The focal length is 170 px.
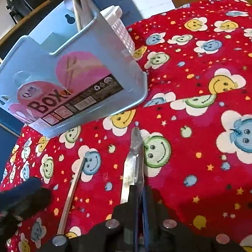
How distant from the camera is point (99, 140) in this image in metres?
0.18

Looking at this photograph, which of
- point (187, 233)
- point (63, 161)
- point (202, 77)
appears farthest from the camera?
point (63, 161)

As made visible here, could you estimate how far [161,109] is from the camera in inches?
5.80

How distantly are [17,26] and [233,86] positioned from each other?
2.575 ft

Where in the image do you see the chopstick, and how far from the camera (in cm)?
[71,193], 16.2 cm

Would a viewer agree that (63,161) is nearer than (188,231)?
No

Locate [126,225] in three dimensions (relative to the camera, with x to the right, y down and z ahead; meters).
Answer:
(-0.001, 0.049, 0.076)

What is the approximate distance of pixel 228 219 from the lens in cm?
7.8

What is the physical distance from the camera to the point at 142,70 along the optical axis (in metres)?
0.23

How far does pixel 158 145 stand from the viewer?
134 millimetres

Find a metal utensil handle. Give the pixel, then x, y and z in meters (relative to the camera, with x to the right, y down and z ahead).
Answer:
[132, 160], at (0.005, 0.027, 0.134)

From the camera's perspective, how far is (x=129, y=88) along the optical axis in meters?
0.19

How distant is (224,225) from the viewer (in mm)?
77

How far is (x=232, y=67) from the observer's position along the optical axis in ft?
0.47

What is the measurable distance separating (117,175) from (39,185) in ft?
0.31

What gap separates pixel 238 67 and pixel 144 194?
0.15 meters

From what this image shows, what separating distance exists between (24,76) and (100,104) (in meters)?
0.10

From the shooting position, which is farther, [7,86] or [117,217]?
[7,86]

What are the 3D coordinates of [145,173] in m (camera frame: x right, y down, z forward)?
(0.015, 0.037, 0.132)
